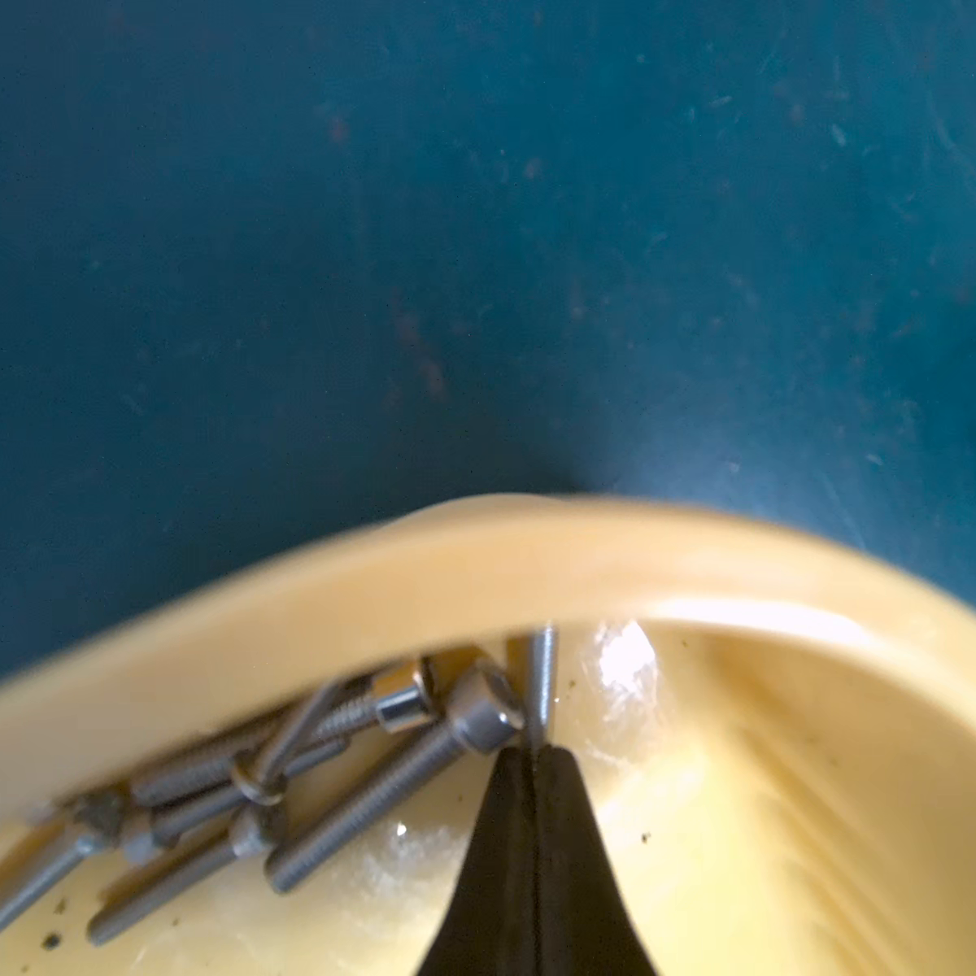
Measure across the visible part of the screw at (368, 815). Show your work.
Actual size: about 5.1 cm
Opposite edges: (289, 890), (509, 685)
Size in the image = sqrt((509 - 289)^2 + (890 - 685)^2) = 301 px
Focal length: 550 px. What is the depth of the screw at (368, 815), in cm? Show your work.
Depth = focal length * actual size / size in the image = 550 * 5.1 / 301 = 9.3 cm
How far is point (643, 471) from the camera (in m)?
0.09
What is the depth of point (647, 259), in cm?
8.8
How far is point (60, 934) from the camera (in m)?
0.09
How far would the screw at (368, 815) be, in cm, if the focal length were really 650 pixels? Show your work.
Depth = focal length * actual size / size in the image = 650 * 5.1 / 301 = 11.0 cm
